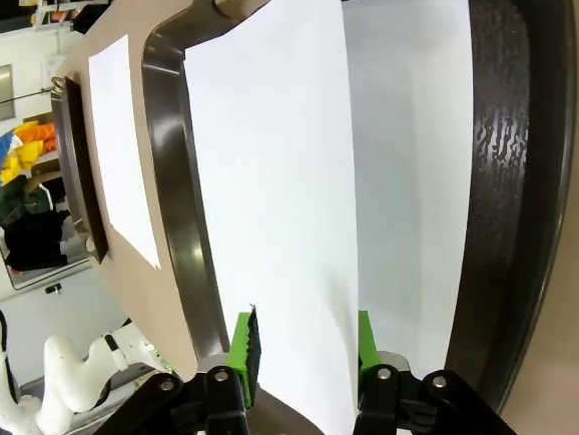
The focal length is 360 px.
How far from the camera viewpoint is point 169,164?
290 millimetres

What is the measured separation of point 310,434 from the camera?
27.7cm

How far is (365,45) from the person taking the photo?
0.143 m

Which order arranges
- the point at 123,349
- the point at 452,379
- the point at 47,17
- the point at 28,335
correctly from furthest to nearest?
the point at 28,335
the point at 47,17
the point at 123,349
the point at 452,379

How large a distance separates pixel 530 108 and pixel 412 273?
0.293 feet

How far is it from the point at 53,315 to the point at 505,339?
497.9cm

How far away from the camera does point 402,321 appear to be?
169mm

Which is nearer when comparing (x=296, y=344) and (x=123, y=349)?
(x=296, y=344)

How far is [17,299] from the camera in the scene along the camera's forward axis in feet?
11.404

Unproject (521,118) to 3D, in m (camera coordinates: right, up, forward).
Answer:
(0.081, 0.035, 0.105)

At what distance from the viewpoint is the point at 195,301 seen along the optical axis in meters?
0.338

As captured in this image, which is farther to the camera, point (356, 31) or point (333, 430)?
point (333, 430)

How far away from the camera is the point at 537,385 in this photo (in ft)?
0.411

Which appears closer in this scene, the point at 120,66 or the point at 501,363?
the point at 501,363

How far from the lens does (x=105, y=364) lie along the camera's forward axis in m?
0.864

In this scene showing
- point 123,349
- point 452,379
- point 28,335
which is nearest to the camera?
point 452,379

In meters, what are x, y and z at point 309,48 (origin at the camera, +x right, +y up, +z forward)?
(0.009, 0.080, 0.159)

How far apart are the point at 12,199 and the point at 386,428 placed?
3.741 metres

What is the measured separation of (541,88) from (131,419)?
15.4cm

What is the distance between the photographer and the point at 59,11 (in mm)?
2341

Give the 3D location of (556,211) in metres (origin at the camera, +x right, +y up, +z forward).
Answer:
(0.080, 0.002, 0.087)

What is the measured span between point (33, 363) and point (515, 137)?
5.320 metres

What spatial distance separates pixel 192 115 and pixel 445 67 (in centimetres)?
19.9
